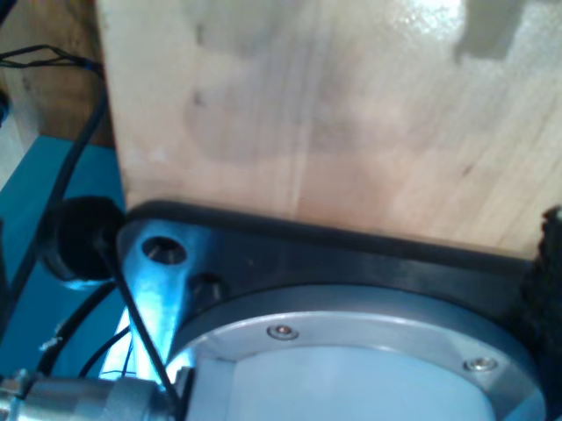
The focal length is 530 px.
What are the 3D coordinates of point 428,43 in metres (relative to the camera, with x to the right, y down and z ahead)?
(0.028, -0.031, 0.099)

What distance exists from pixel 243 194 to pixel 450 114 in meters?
0.051

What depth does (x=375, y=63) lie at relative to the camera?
10.3 cm

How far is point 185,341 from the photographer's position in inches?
6.32

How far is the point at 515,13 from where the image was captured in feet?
0.307

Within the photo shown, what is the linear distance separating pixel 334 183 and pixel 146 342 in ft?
0.217

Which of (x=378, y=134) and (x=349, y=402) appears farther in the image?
(x=349, y=402)

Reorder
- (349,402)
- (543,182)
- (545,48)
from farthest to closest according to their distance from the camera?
1. (349,402)
2. (543,182)
3. (545,48)

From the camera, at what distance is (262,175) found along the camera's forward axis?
12.7 centimetres

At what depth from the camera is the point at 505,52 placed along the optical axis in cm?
9.9

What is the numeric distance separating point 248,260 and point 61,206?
2.12 inches

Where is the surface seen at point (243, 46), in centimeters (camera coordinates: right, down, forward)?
(-0.7, -3.2, 10.3)

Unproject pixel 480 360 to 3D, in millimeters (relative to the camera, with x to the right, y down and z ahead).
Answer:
(55, 40, 146)

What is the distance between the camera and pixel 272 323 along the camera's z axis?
0.474 feet

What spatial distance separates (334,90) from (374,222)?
40mm

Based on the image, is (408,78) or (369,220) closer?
(408,78)

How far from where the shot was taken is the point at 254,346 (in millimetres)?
154

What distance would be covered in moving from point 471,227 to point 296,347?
0.058m

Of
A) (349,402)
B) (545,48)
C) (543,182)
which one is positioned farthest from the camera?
(349,402)

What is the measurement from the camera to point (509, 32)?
96mm

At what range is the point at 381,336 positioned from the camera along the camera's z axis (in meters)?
0.143

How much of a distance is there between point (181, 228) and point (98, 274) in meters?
0.033
